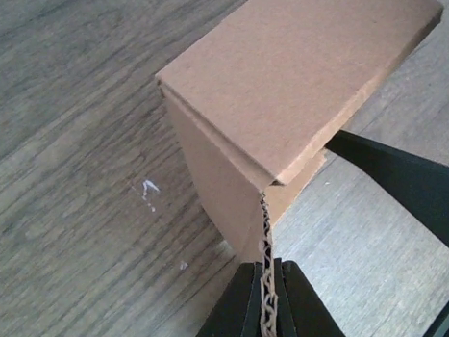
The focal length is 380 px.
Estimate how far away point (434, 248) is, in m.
0.351
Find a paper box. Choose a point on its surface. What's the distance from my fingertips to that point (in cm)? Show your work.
Where the fingertips would meet: pixel (268, 283), depth: about 9.5 cm
Paper box: pixel (265, 89), depth: about 11.4 cm
Forward = object depth - fingertip depth = 11.4 - 9.5 = 1.9 cm
Right of the fingertips: about -0.1 cm
Down from the fingertips: about -5.2 cm
Total distance = sqrt(forward^2 + right^2 + down^2) = sqrt(1.9^2 + (-0.1)^2 + (-5.2)^2) = 5.5 cm
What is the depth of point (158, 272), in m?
0.272
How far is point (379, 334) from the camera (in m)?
0.324
